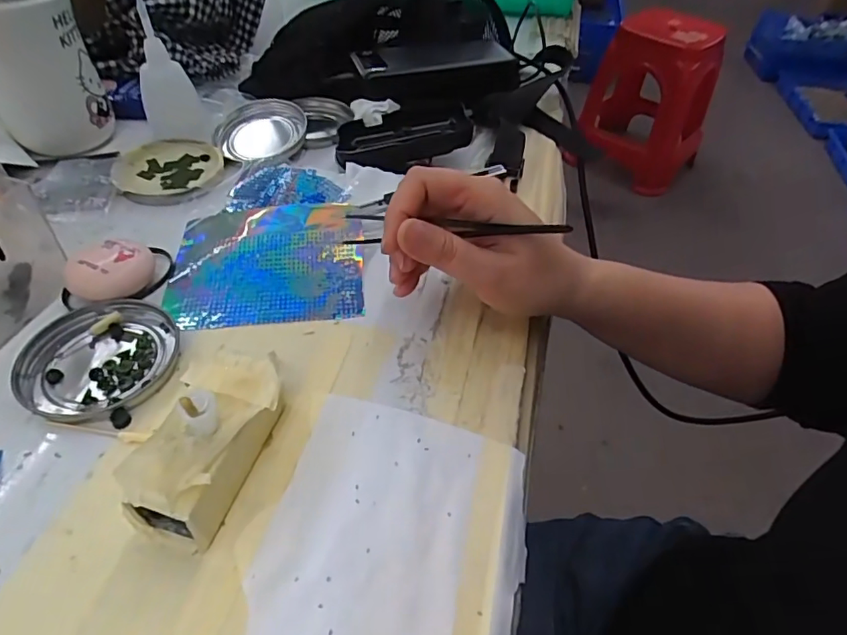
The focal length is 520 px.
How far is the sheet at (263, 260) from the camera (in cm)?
34.8
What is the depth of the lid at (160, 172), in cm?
41.4
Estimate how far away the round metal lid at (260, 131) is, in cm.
44.2
